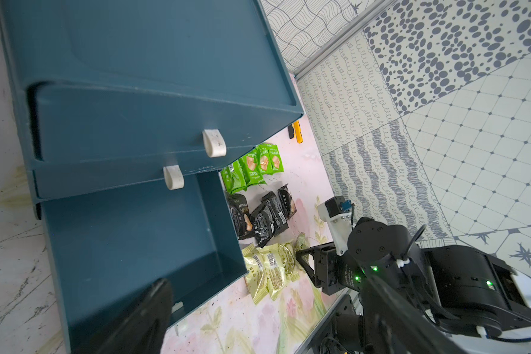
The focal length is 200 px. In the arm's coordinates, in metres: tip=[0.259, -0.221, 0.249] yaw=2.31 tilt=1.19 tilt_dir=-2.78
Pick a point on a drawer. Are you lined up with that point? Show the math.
Drawer: at (132, 235)
Spot straight below the gripper: (136, 303)
Gap right in the picture ≈ -0.027 m
Gap up in the picture ≈ 0.070 m
Picture right, in the arm's axes = (cos(yaw), sin(yaw)) = (cos(2.31), sin(2.31)) = (-0.674, 0.739)
Picture up, in the arm's axes = (-sin(yaw), cos(yaw)) = (-0.739, -0.674)
Move = gap right * picture right + gap up * picture up = -0.027 * (-0.674, 0.739) + 0.070 * (-0.739, -0.674) = (-0.034, -0.067) m
Target = tip + move = (0.259, -0.221) + (-0.034, -0.067) = (0.225, -0.288) m
Distance to move = sqrt((-0.034)^2 + (-0.067)^2) = 0.075 m
Lined up (within 0.02 m)? 0.075 >= 0.02, so no
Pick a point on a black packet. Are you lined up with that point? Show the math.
Black packet: at (270, 199)
Spot straight below the gripper: (136, 303)
Gap right in the picture ≈ 0.205 m
Gap up in the picture ≈ 0.191 m
Picture right, in the arm's axes = (cos(yaw), sin(yaw)) = (cos(2.31), sin(2.31)) = (-0.674, 0.739)
Picture up, in the arm's axes = (-sin(yaw), cos(yaw)) = (-0.739, -0.674)
Move = gap right * picture right + gap up * picture up = 0.205 * (-0.674, 0.739) + 0.191 * (-0.739, -0.674) = (-0.279, 0.023) m
Target = tip + move = (0.259, -0.221) + (-0.279, 0.023) = (-0.020, -0.198) m
Distance to move = sqrt((-0.279)^2 + 0.023^2) = 0.280 m
Lined up (within 0.02 m)? 0.280 >= 0.02, so no
